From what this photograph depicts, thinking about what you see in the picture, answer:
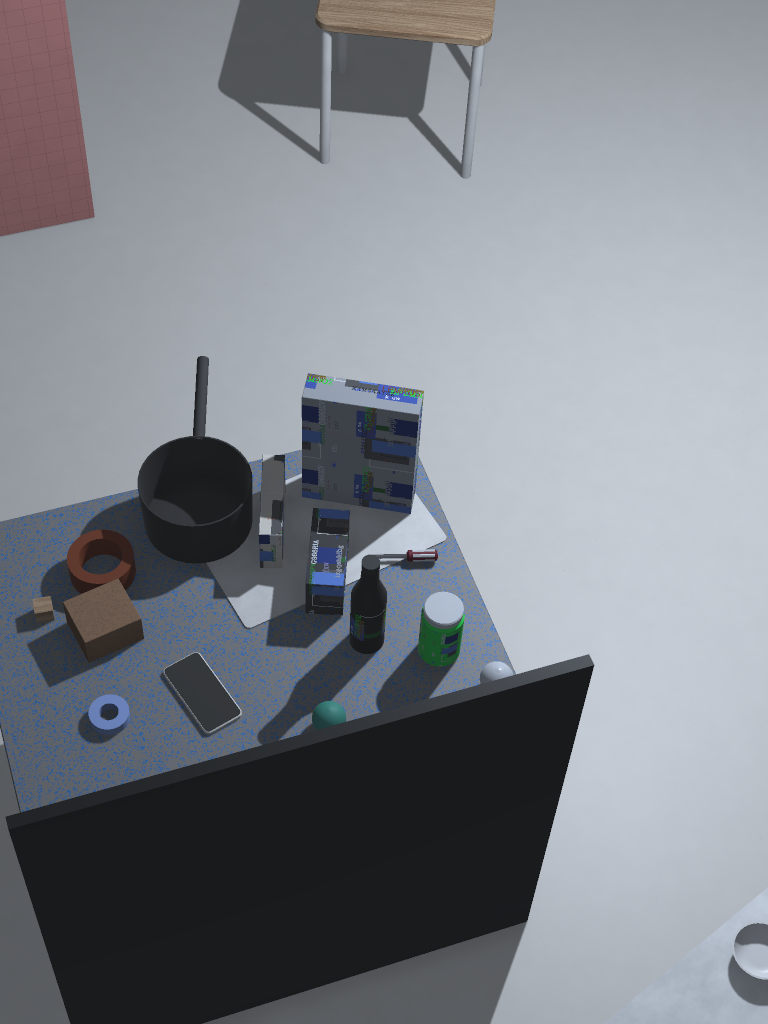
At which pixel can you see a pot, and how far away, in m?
(196, 491), 3.045 m

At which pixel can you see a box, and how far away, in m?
(327, 561), 2.856 m

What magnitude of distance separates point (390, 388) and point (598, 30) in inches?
95.83

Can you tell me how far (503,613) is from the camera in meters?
3.647

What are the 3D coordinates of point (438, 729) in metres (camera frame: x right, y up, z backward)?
(0.080, -0.321, -2.469)

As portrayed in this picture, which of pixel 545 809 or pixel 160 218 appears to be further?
pixel 160 218

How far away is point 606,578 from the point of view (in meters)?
3.713

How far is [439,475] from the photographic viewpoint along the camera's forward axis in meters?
3.869

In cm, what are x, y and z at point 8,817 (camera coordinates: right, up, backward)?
(-51.3, -41.8, -229.0)

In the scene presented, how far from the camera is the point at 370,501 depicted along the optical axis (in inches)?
119.14

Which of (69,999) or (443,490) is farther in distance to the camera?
(443,490)

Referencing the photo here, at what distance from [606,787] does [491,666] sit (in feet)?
2.415

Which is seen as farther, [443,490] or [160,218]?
[160,218]

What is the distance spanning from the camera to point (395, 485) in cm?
297.7

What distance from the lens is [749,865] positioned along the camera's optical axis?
10.864 feet

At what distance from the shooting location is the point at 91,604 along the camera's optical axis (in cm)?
282.2

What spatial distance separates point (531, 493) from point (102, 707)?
140.0 cm

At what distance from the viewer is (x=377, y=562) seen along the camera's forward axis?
269.1 cm

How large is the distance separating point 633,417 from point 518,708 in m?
1.631
